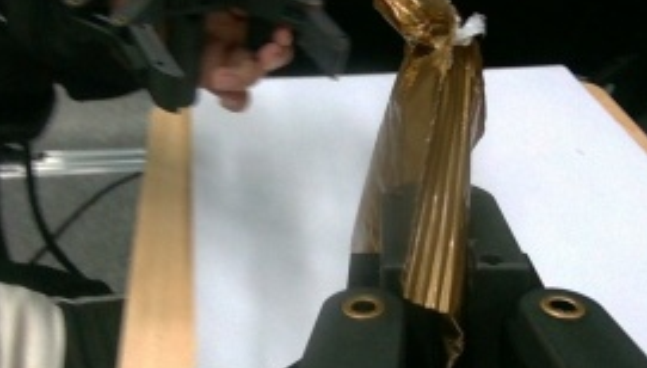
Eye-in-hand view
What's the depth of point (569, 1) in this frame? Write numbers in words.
one thousand two hundred ninety-nine millimetres
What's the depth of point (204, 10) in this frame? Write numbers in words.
three hundred fifteen millimetres
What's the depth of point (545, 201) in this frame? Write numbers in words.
four hundred ninety-six millimetres
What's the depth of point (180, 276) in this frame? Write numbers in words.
four hundred forty-six millimetres
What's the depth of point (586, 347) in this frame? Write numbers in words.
sixty millimetres
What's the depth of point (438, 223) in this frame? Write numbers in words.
eighty-three millimetres
